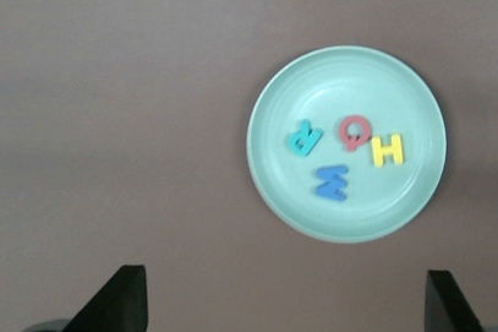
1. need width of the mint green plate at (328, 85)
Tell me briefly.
Somewhere near 19.9 cm.
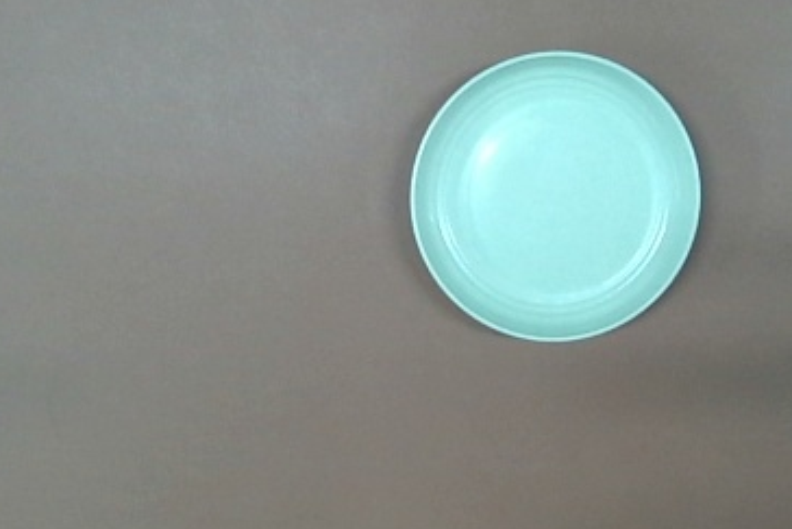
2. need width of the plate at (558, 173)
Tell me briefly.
Somewhere near 19.9 cm.
